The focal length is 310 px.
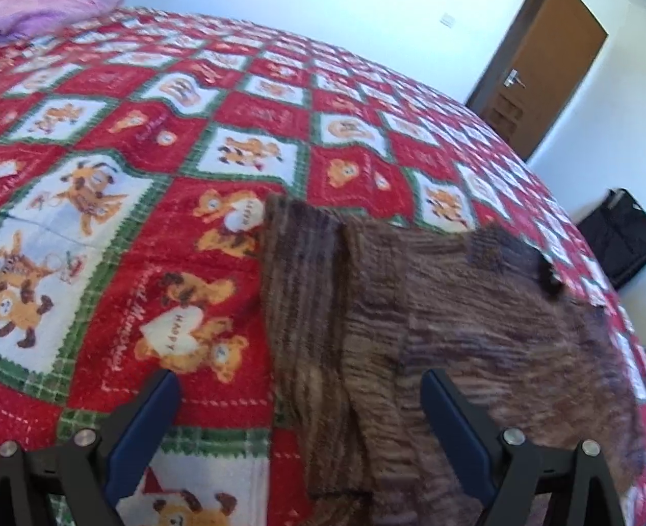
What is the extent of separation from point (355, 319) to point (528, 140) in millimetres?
2728

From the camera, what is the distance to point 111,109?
0.675 feet

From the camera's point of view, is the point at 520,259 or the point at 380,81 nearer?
the point at 520,259

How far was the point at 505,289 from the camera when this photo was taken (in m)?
0.196

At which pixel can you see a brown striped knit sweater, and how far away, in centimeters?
[486,344], 15.7 centimeters

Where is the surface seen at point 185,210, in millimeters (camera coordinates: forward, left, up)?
(168, 79, 32)

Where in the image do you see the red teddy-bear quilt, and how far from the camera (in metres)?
[104, 253], 0.127 metres

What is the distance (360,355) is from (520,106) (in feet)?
8.305

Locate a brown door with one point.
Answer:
[542,58]

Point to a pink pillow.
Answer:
(42,2)

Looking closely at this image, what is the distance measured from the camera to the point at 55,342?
8.9 cm

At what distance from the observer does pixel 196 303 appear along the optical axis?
5.18 inches

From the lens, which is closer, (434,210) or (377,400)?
(377,400)

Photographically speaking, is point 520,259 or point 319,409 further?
point 520,259

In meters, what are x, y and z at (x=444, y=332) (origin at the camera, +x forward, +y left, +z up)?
(0.145, -0.061, -0.033)

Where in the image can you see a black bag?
(624, 238)

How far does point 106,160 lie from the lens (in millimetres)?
163

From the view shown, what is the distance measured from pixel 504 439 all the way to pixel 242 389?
0.096 m

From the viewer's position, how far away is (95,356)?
0.096 m

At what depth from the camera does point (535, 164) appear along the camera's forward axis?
221.6 centimetres

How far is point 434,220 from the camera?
0.824 ft

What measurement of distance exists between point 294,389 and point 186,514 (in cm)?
6.4
